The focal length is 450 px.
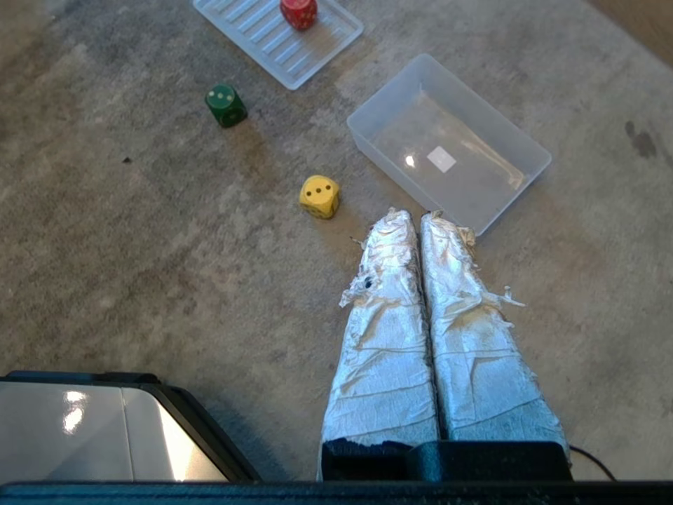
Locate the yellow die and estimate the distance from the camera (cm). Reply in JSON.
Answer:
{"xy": [320, 195], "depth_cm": 67.5}

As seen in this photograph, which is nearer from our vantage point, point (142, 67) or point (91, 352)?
point (91, 352)

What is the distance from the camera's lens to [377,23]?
809mm

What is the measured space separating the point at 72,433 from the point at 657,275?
78.0 cm

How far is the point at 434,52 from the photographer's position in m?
0.784

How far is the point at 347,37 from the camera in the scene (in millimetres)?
801

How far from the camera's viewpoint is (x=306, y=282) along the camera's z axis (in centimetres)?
69.5

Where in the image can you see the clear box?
(376, 116)

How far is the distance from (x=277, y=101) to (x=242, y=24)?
174 mm

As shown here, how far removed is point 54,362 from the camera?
2.285 ft

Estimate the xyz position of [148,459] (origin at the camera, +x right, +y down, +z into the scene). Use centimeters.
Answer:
(-16.7, 18.6, 41.6)

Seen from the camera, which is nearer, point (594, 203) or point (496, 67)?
point (594, 203)

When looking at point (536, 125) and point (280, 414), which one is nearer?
point (280, 414)

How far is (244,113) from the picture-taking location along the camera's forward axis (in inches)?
30.03

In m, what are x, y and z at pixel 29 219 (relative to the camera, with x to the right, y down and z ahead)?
(-0.487, -0.053, 0.762)

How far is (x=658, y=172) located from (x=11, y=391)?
0.905 metres

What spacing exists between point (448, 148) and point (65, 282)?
63.8 centimetres

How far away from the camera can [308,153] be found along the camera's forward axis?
2.465 feet

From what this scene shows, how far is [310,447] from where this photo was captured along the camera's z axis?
634mm
